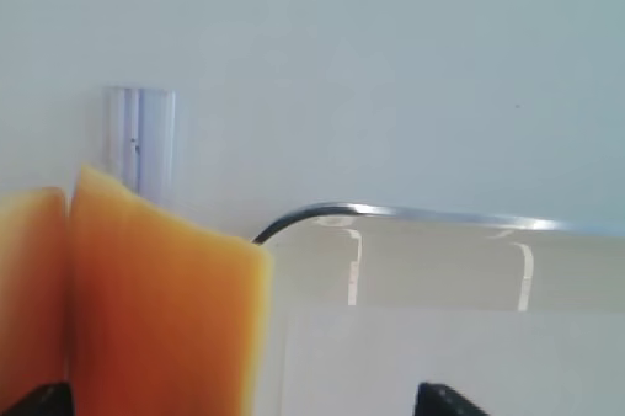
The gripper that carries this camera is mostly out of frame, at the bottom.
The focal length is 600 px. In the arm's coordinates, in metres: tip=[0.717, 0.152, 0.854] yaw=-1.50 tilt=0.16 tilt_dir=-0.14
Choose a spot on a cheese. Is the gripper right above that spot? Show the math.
Cheese: pixel (169, 292)
Spot straight below the gripper: (245, 408)
Offset right in the image ≈ -0.014 m
Offset up in the image ≈ 0.024 m
Image right, in the arm's axes = (cos(yaw), sin(yaw)) = (cos(-1.50), sin(-1.50)) = (0.071, -0.997)
Image up, in the arm's axes = (-sin(yaw), cos(yaw)) = (0.997, 0.071)
Move = offset right × image right + offset up × image up = -0.014 × (0.071, -0.997) + 0.024 × (0.997, 0.071) = (0.023, 0.016) m
New position = tip + move = (0.717, 0.152) + (0.023, 0.016) = (0.740, 0.168) m
Distance to move = √(0.023² + 0.016²) = 0.028 m
Lined up (within 0.02 m)? 0.028 ≥ 0.02, so no
